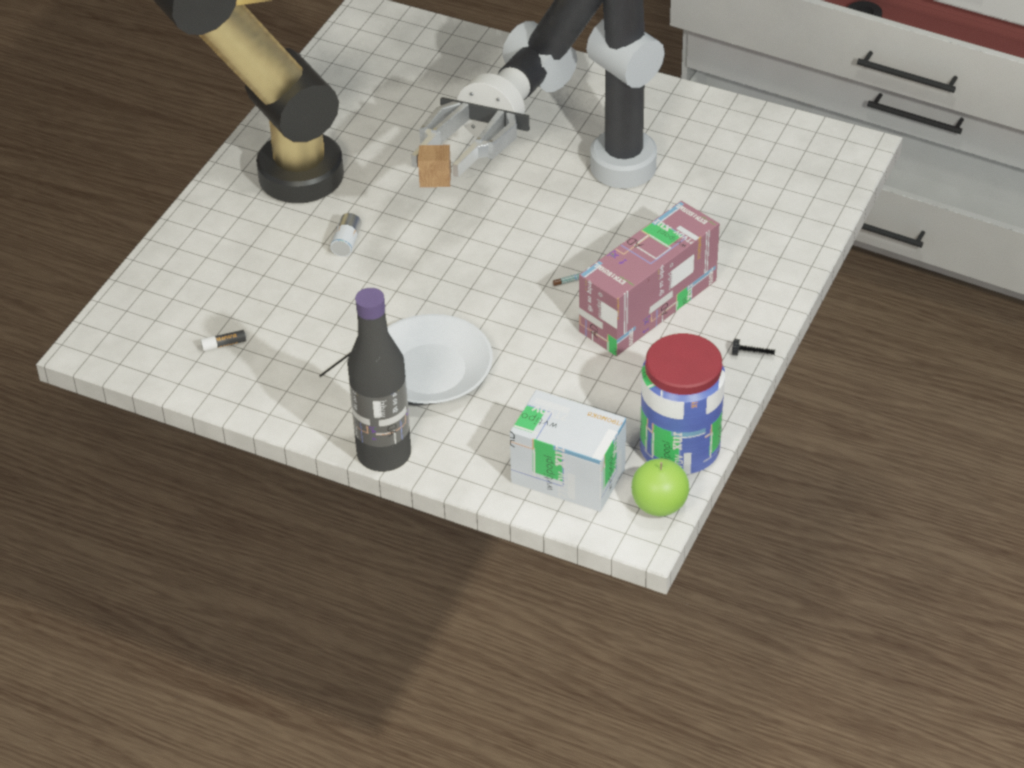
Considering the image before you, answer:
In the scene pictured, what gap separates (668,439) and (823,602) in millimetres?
1191

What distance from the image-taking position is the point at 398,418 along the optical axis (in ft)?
7.948

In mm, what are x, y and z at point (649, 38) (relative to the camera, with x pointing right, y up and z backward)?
(159, 399, -2652)

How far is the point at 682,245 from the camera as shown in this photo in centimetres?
257.7

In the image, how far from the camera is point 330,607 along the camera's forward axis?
139.56 inches

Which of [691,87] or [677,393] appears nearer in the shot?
[677,393]

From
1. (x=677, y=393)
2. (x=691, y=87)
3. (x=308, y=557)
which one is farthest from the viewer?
(x=308, y=557)

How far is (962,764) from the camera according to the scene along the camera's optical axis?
3.317 metres

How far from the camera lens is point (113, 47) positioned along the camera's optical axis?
454.4 centimetres

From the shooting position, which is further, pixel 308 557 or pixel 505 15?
pixel 505 15

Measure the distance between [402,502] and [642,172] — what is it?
55.7 centimetres

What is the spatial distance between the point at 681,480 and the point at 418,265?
1.589ft

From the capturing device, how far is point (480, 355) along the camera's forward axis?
2.570 m

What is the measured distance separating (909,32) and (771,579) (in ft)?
2.909

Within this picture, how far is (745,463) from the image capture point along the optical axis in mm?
3734

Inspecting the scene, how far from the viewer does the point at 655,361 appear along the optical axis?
2385 mm

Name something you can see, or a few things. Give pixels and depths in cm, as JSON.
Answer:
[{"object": "bottle", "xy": [378, 388], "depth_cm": 237.8}, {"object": "box", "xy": [648, 277], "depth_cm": 254.6}]

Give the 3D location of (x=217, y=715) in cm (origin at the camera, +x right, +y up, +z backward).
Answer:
(-43.7, -49.2, -340.7)
